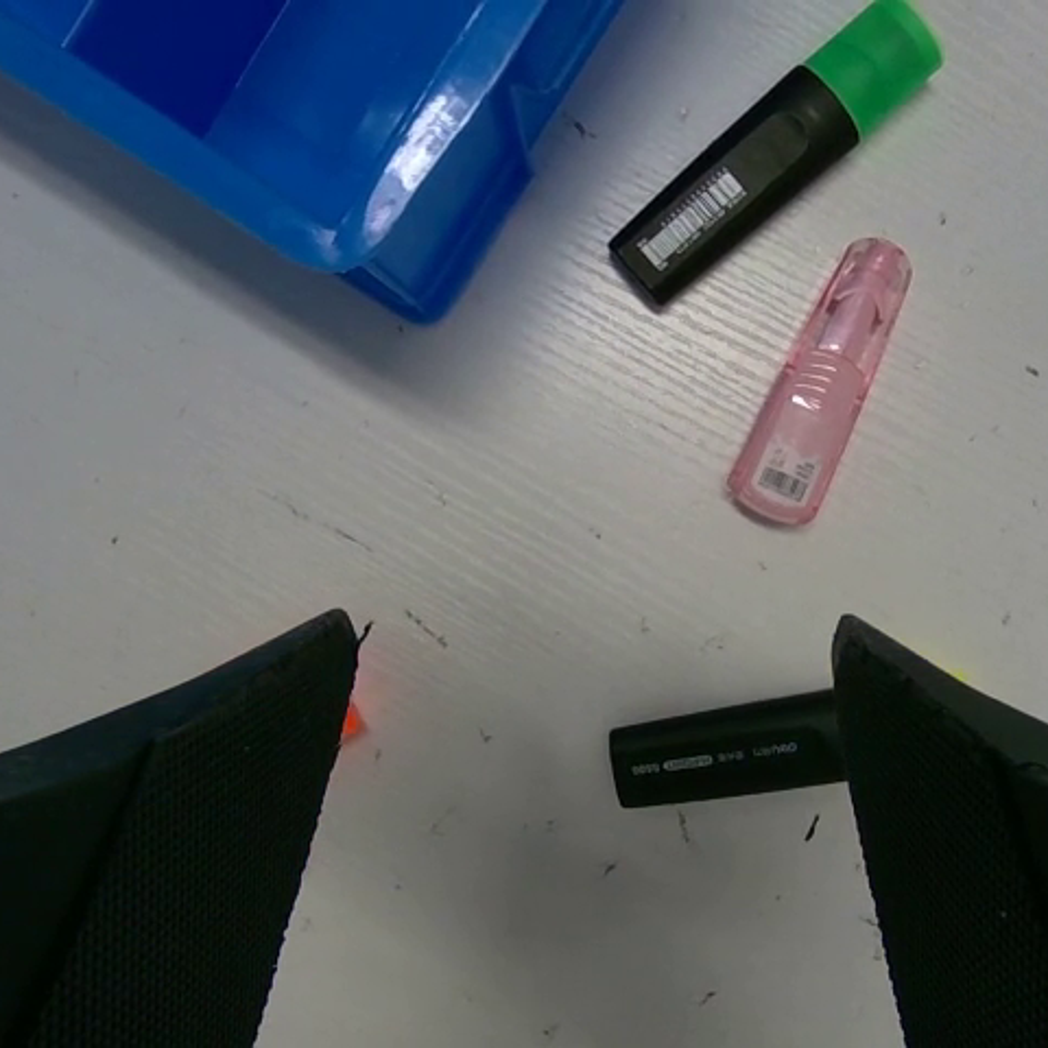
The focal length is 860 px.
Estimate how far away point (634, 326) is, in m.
0.251
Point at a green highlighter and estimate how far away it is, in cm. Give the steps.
Pixel: (832, 99)
Edge pixels: (747, 114), (806, 184)
Size in the image = √((806 - 747)² + (184 - 114)²) = 92 px
Actual size ≈ 2.5 cm
Depth = focal length · actual size / size in the image = 860 · 2.5 / 92 = 23.4 cm
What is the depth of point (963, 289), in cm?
25.0
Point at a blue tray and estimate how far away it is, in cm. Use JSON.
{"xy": [361, 132], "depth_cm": 24.3}
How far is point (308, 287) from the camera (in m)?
0.250
